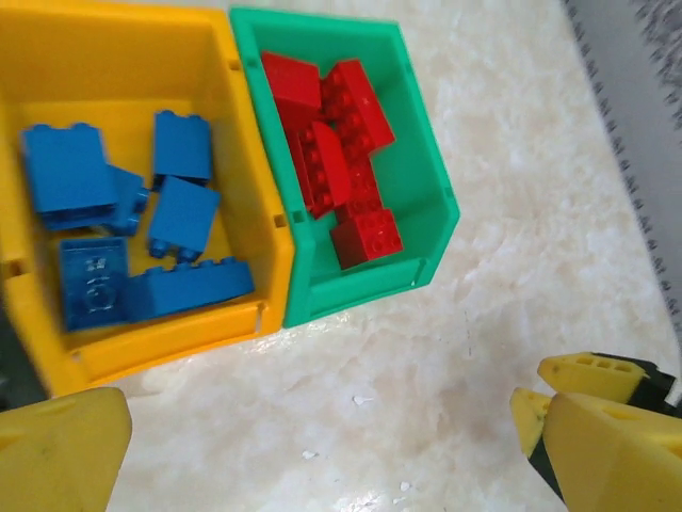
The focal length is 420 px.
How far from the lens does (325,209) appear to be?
0.290m

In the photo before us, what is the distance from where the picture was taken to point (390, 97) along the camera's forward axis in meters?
0.294

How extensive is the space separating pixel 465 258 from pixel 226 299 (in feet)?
0.749

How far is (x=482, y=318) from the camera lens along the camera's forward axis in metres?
0.372

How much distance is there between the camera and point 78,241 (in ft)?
0.719

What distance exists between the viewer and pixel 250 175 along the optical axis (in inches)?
8.78

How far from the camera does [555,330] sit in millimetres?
411

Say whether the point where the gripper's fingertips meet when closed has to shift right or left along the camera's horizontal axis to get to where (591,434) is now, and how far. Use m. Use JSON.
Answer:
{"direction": "right", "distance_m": 0.048}

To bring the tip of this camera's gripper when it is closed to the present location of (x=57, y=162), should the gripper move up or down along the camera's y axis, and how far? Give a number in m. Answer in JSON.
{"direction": "up", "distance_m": 0.078}

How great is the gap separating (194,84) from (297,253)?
0.456 ft

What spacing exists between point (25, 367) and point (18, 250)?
53 mm

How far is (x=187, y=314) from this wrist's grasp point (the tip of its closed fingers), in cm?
15.3

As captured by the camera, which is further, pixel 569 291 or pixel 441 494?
pixel 569 291

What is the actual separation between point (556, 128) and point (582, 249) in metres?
0.142

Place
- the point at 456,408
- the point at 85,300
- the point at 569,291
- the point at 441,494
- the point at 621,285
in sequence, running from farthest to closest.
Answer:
the point at 621,285 → the point at 569,291 → the point at 456,408 → the point at 441,494 → the point at 85,300

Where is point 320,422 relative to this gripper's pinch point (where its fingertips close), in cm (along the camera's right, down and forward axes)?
(-1.0, 7.8, 19.4)

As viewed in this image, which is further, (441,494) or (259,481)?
(441,494)

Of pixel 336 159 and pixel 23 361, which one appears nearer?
pixel 23 361

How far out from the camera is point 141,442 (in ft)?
0.782

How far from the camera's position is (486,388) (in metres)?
0.358

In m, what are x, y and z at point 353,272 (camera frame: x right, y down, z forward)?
(0.013, 0.009, 0.279)

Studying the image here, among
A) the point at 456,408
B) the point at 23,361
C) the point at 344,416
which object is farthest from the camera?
the point at 456,408

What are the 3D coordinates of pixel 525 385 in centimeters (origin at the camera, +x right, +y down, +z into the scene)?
(17.5, 11.5, 37.9)

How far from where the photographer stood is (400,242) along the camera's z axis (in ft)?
0.969

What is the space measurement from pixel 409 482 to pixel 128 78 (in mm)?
331

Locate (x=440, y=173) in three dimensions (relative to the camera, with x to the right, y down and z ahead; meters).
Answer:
(0.070, -0.057, 0.276)

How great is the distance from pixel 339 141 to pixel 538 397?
21.4cm
